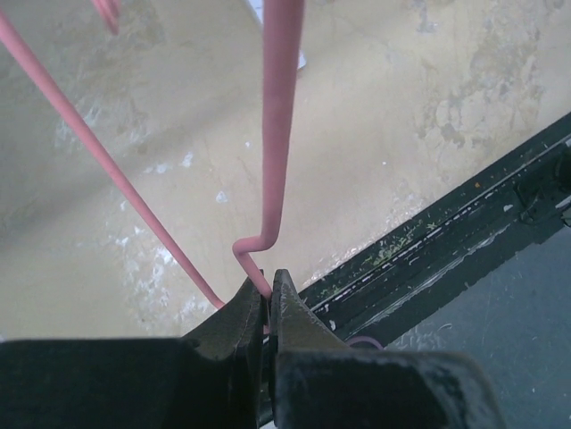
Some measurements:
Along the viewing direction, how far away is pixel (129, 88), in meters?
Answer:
about 0.473 m
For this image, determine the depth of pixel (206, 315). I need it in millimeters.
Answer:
about 500 mm
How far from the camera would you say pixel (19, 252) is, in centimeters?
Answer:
about 45.4 cm
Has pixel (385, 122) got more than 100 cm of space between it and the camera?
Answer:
nope
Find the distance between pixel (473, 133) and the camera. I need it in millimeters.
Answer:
about 568 mm
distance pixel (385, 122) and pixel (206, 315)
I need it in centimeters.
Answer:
about 39.7 cm
